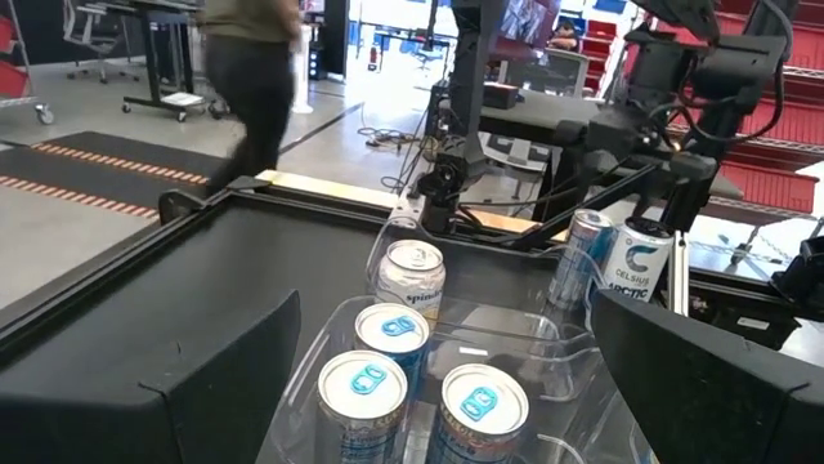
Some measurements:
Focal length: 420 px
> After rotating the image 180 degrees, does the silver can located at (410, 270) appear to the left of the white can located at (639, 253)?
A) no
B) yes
A)
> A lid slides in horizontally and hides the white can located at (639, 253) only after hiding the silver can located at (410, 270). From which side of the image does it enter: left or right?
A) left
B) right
A)
